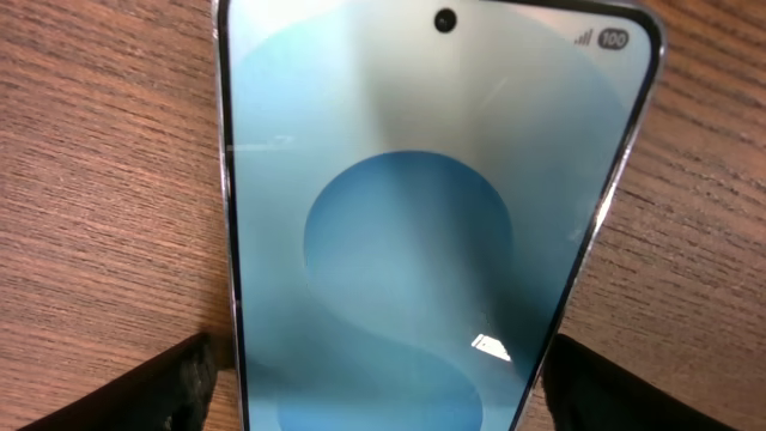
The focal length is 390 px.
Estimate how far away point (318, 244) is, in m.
0.08
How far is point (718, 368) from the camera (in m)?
0.10
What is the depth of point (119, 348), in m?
0.10
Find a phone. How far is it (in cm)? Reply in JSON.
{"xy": [429, 117], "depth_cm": 6.9}
